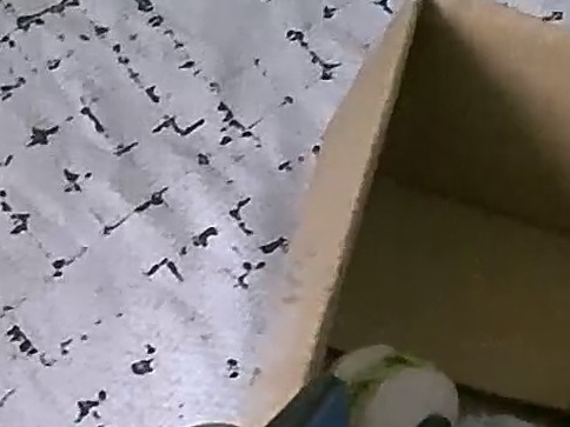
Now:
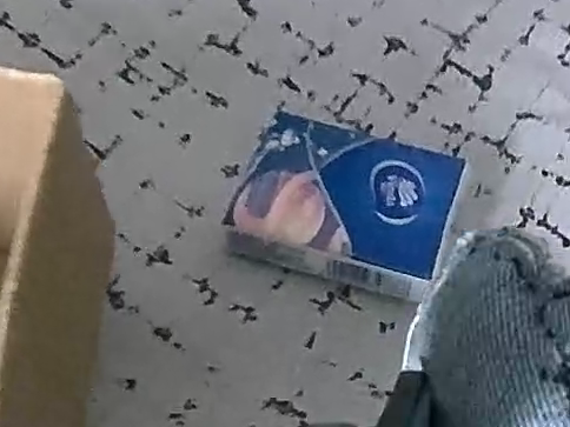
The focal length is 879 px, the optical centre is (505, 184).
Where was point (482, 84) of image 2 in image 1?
out of view
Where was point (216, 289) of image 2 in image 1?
out of view
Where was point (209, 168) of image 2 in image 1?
out of view
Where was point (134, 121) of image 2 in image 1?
out of view
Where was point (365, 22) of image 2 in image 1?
out of view
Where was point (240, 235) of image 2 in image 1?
out of view
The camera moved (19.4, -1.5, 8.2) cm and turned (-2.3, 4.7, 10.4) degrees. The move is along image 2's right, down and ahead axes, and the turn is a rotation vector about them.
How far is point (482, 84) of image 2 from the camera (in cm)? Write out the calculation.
In image 1: out of view, so can't triangulate
Estimated depth ~ 35.5 cm
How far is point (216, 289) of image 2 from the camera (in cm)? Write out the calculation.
In image 1: out of view, so can't triangulate
Estimated depth ~ 27.6 cm
